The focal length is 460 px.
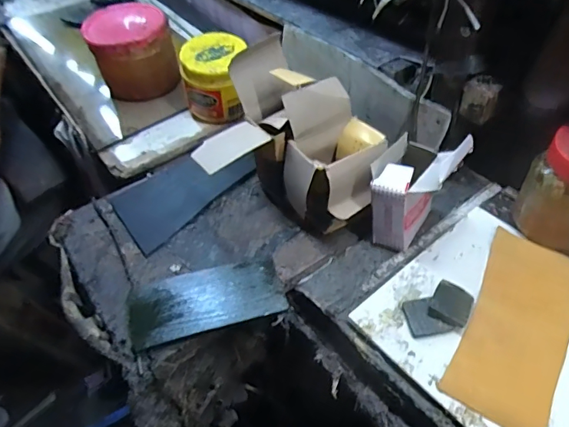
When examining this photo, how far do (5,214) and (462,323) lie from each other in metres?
0.724

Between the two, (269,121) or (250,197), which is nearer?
(269,121)

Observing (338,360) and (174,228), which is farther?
(174,228)

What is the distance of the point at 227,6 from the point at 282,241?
472mm

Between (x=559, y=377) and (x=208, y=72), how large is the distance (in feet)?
1.672

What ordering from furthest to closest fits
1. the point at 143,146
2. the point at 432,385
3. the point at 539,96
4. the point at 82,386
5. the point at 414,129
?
1. the point at 82,386
2. the point at 143,146
3. the point at 414,129
4. the point at 539,96
5. the point at 432,385

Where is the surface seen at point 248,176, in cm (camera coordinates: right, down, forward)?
(-4.5, -4.7, 58.1)

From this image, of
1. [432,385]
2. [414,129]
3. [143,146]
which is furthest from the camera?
[143,146]

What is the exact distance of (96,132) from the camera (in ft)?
2.131

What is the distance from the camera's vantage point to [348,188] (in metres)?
0.464

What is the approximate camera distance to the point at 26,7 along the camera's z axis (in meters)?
0.975

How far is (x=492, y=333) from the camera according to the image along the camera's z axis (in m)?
0.399

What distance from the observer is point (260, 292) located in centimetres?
45.7

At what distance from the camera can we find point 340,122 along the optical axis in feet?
1.630

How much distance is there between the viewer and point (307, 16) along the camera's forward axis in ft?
2.026

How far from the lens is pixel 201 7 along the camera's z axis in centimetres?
84.4

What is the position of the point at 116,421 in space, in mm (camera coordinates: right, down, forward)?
(-290, 361, 823)

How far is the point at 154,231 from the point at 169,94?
10.58 inches

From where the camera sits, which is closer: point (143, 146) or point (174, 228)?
point (174, 228)

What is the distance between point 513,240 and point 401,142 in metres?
0.154

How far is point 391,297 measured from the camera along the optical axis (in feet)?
1.440

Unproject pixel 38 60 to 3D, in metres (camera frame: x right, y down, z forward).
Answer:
(-0.403, -0.252, 0.771)

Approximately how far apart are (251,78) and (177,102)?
0.239 meters
